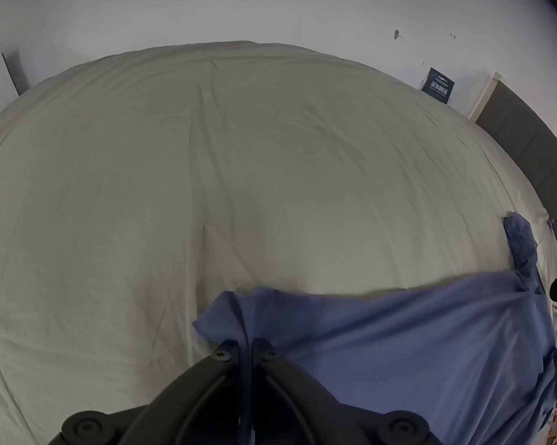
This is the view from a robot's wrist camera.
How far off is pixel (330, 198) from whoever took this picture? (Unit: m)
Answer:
~0.172 metres
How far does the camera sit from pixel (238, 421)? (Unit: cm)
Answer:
~7.1 centimetres
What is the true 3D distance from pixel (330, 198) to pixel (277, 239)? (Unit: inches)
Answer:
~2.4 inches
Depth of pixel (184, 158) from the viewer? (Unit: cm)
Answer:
~17.0 centimetres
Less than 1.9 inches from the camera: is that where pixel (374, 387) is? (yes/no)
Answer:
no
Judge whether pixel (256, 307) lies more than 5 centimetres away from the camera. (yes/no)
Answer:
yes
